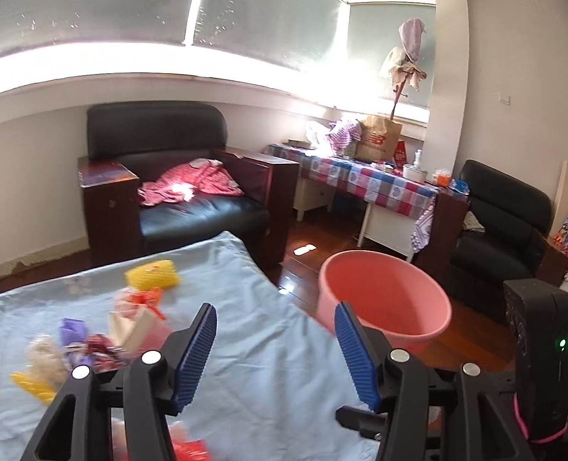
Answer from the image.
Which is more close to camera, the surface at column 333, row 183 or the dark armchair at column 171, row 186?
the dark armchair at column 171, row 186
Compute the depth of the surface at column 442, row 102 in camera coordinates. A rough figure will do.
1.50 meters
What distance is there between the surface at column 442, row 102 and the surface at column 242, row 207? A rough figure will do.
1.69 meters
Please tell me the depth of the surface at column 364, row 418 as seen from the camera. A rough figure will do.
0.13 meters
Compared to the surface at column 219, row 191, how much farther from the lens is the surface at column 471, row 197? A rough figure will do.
0.25 meters
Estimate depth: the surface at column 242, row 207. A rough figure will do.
1.07 meters
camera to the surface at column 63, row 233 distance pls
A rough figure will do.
1.03 meters
